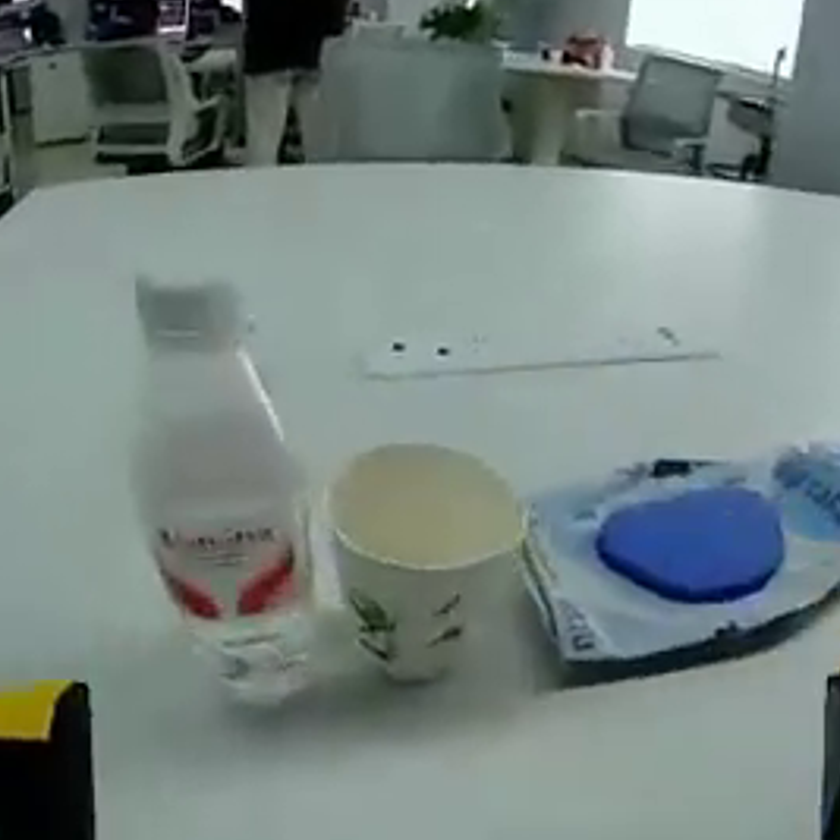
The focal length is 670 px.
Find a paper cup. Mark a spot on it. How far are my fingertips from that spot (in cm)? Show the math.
Where the fingertips would meet: at (446, 651), depth ≈ 12.4 cm
Paper cup: at (426, 520), depth ≈ 26.2 cm
Forward = object depth − fingertip depth = 26.2 − 12.4 = 13.8 cm
Right of the fingertips ≈ -1.1 cm
Down from the fingertips ≈ -0.1 cm
Straight-line distance = √(forward² + right² + down²) = √(13.8² + (-1.1)² + (-0.1)²) = 13.8 cm
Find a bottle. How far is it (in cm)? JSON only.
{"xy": [218, 467], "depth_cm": 17.5}
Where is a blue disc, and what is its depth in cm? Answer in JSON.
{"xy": [700, 545], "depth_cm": 31.4}
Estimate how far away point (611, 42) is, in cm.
411.1
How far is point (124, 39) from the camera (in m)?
2.059
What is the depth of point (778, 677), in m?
0.262
